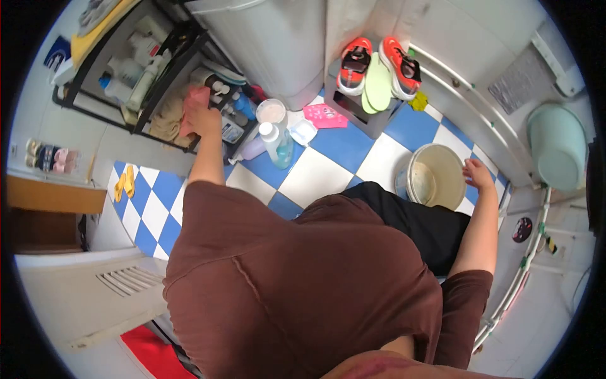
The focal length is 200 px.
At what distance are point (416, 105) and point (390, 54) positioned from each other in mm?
373

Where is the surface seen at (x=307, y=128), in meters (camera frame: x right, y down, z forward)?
(0.014, -0.250, 0.802)

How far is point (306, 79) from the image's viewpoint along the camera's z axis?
68.4 cm

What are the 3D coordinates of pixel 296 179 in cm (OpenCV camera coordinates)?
(-3.4, -3.5, 85.5)

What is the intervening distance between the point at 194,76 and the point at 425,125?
1.048 meters

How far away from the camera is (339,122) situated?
2.722 ft

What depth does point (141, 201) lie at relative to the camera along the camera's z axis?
0.964 metres

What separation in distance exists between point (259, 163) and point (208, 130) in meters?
0.441

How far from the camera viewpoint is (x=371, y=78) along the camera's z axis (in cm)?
57.8

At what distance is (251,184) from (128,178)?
1051 millimetres

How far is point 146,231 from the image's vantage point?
0.961 metres

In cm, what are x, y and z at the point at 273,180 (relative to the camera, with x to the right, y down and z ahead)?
(-13.9, -3.1, 88.8)

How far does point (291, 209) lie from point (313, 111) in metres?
0.449

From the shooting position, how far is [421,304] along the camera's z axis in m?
0.183

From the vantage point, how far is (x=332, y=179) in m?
0.824

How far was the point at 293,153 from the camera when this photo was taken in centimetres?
85.4

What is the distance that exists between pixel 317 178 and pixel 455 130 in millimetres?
801

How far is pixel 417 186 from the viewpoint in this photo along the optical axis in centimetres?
78.0
